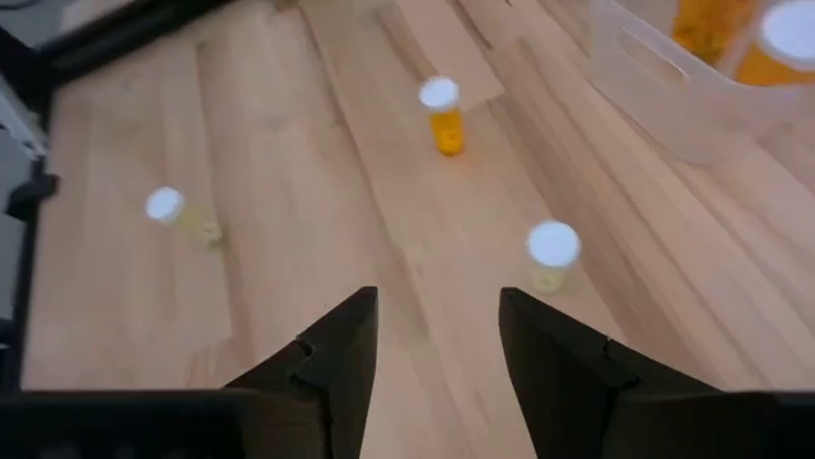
Which side of the image is free of the small white-capped medicine bottle near (553, 242), right or left? Answer: left
Would you agree or disagree with calling it a mistake to say the small white-capped medicine bottle near (553, 242) is left of the gripper from the camera's view? Answer: agree
